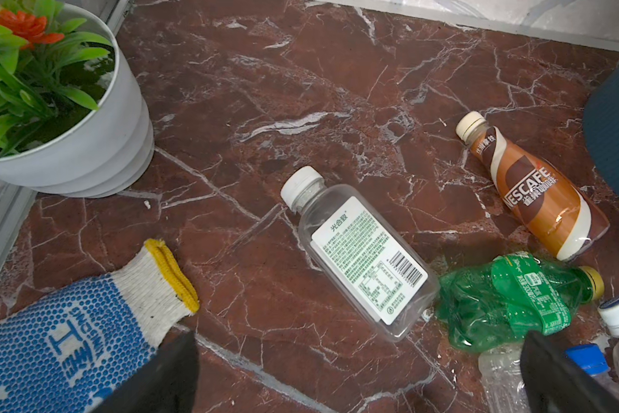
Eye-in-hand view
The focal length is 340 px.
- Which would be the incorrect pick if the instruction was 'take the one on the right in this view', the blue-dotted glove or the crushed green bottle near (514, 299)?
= the blue-dotted glove
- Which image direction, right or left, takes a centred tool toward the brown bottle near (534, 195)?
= right
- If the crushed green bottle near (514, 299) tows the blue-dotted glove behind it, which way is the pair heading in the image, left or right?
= right
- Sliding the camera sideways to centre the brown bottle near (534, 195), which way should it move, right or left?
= right
